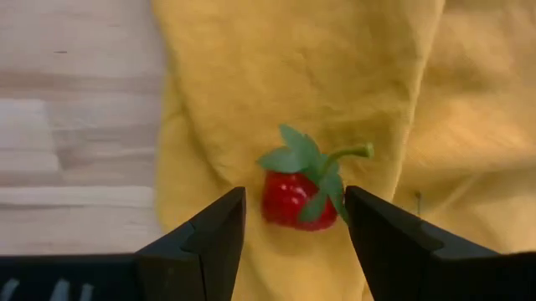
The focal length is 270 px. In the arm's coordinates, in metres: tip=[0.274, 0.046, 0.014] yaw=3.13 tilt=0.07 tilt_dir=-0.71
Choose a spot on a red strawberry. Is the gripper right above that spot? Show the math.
Red strawberry: at (290, 199)
Where the gripper would land: (299, 197)
Gap right in the image ~ -0.004 m
Gap up in the image ~ 0.002 m
Image right, in the arm's axes = (cos(yaw), sin(yaw)) = (cos(3.13), sin(3.13)) = (-1.000, 0.012)
Image up, in the arm's axes = (-sin(yaw), cos(yaw)) = (-0.012, -1.000)
Move = gap right * image right + gap up * image up = -0.004 * (-1.000, 0.012) + 0.002 * (-0.012, -1.000) = (0.004, -0.002) m
Target = tip + move = (0.274, 0.046) + (0.004, -0.002) = (0.278, 0.044) m
Distance to move = sqrt(0.004**2 + (-0.002)**2) = 0.004 m
Lined up (within 0.02 m)? 0.004 < 0.02, so yes
